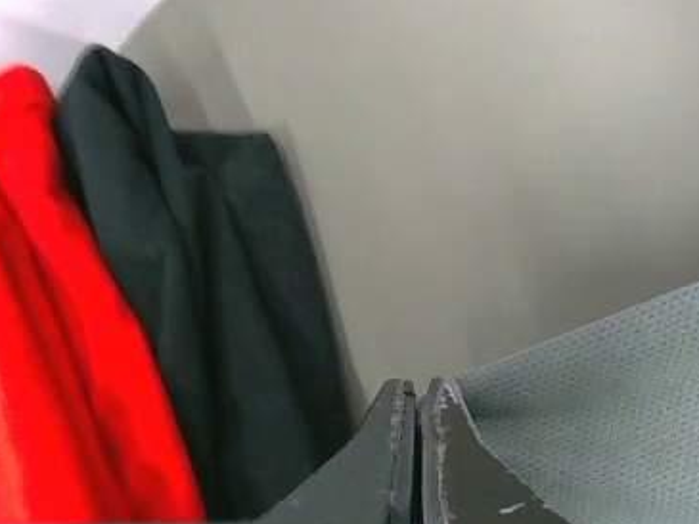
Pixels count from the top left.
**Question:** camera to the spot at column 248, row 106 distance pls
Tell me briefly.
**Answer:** The camera sees the spot at column 248, row 106 at a depth of 24.0 cm.

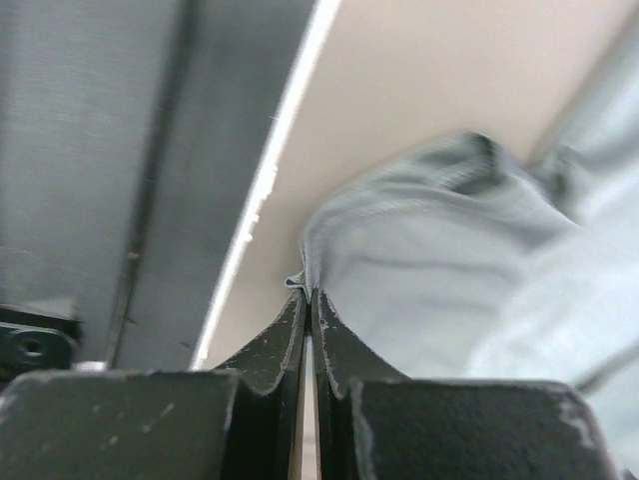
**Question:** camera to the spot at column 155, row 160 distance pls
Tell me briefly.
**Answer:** The camera sees the spot at column 155, row 160 at a depth of 13.6 cm.

